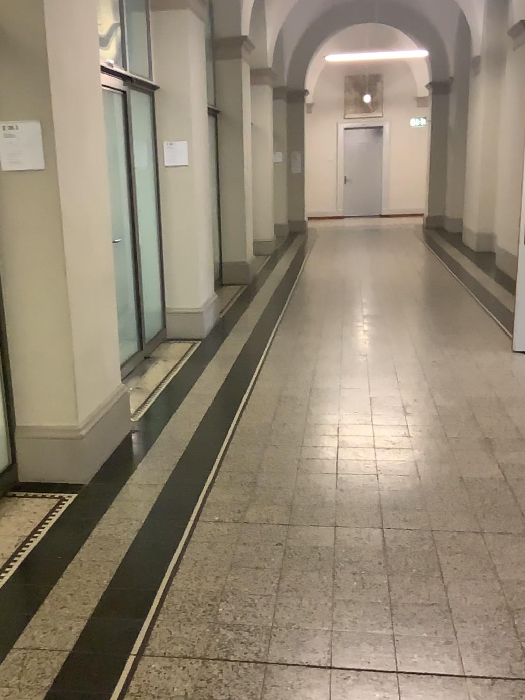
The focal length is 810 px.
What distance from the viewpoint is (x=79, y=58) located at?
3746mm

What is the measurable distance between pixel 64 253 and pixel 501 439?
254cm

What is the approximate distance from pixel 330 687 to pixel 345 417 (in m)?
2.58

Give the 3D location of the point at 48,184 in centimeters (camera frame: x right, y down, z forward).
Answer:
(-100, -78, 377)

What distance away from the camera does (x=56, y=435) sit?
3.96m

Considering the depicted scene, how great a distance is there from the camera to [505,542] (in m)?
3.30

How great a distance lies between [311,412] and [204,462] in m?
0.97

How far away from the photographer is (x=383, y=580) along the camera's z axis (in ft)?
9.86

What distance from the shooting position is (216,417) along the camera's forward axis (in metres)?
4.92

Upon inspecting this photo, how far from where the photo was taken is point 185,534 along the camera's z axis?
3398 millimetres

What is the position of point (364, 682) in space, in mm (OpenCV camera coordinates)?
(305, 994, 2402)

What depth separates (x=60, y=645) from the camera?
8.55 ft

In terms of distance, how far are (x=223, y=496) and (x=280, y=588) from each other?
0.88m

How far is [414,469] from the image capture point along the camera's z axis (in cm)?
407

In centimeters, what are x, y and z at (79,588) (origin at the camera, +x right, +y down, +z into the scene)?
(-69, 89, 298)

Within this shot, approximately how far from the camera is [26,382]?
3963mm
